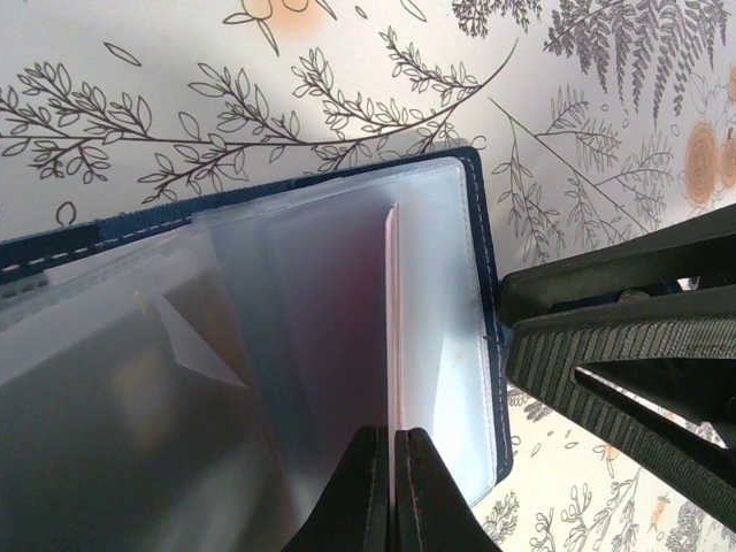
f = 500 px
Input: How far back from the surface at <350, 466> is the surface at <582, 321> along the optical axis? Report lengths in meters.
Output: Close to 0.033 metres.
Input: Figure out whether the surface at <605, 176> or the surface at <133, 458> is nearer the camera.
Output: That would be the surface at <133, 458>.
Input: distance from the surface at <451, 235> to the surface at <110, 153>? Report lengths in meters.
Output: My estimate is 0.083 metres.
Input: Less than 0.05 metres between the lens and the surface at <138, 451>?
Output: No.
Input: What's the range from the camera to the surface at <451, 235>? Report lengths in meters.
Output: Maybe 0.134 metres.
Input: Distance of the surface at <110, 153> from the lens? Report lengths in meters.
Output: About 0.085 metres from the camera.
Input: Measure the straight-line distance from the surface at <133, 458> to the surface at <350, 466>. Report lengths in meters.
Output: My estimate is 0.043 metres.
